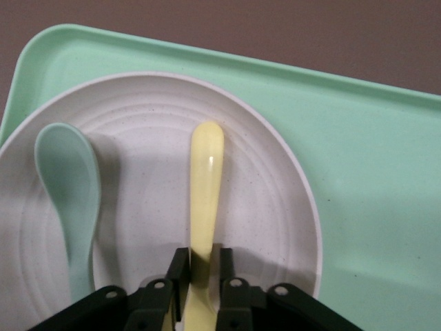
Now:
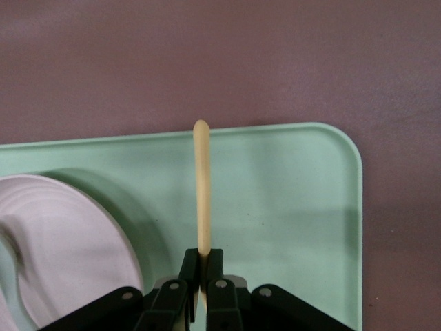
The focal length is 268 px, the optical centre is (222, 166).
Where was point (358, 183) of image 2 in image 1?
out of view
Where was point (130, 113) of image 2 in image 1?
[335, 55]
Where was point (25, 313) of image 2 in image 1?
[92, 285]
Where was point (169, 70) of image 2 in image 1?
[403, 21]
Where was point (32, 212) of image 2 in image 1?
[145, 141]
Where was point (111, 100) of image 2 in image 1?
[314, 33]
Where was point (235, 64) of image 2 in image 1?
out of view
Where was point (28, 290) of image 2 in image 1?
[94, 253]
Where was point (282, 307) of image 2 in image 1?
on the gripper
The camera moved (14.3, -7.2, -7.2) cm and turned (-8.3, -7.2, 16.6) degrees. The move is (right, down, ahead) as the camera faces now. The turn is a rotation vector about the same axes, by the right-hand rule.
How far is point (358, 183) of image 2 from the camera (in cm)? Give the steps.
In image 1: out of view, so can't triangulate
Depth by eye ≈ 18.9 cm
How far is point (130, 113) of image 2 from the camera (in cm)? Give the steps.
In image 1: (335, 55)
Lens distortion: small
Without the rotation = (335, 55) rotated by (8.3, 7.2, -16.6) degrees = (340, -40)
Shift in x = 340 - 130 = 210 px
Pixels from centre = 340 - 222 = 118 px
Depth = (focal length * move right - pixels from centre * move ahead) / shift = (268 * 14.3 - 118 * (-7.2)) / 210 = (3832.4 - (-849.6)) / 210 = 4682 / 210 = 22.3 cm
